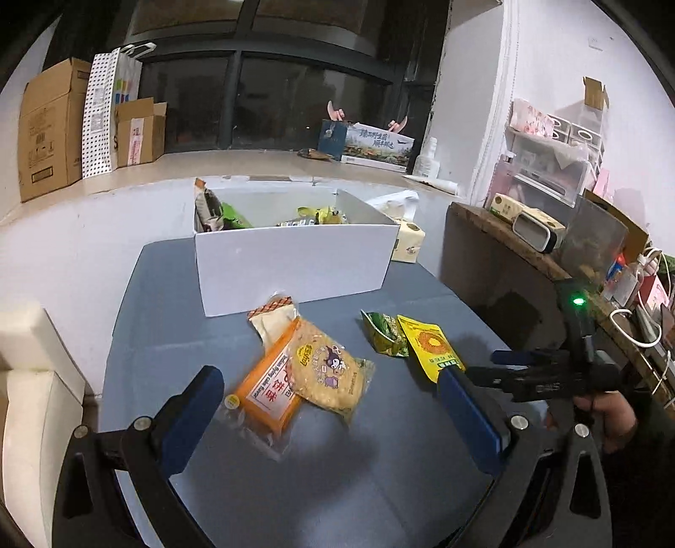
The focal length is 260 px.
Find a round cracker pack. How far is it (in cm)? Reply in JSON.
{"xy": [327, 371], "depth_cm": 24.2}
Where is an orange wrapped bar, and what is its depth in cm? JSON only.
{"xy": [270, 390], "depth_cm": 22.4}
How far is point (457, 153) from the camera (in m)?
0.747
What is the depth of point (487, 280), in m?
1.161
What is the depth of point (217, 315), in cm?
32.1
